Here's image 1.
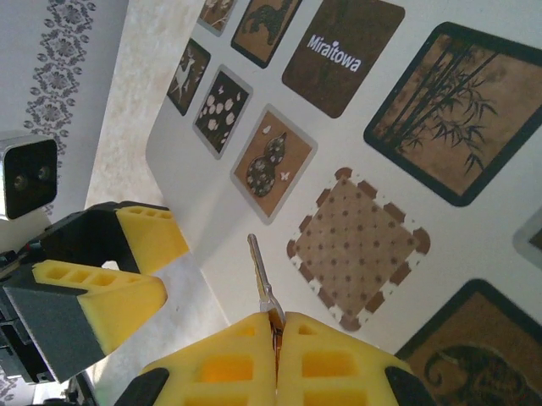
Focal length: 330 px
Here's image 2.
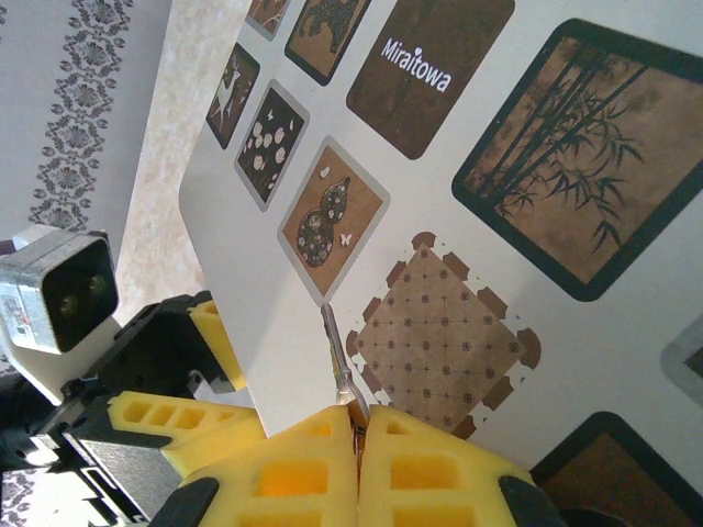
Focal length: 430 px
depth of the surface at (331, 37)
0.138m
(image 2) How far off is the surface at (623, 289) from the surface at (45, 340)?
0.212m
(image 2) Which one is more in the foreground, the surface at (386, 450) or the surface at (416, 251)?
The surface at (386, 450)
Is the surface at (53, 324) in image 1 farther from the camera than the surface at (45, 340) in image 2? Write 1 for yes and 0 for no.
0
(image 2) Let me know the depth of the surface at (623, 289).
0.068m
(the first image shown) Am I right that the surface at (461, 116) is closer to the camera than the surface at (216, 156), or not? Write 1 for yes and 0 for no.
1
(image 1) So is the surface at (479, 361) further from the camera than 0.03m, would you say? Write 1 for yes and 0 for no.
1
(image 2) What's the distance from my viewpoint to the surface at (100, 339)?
0.224m
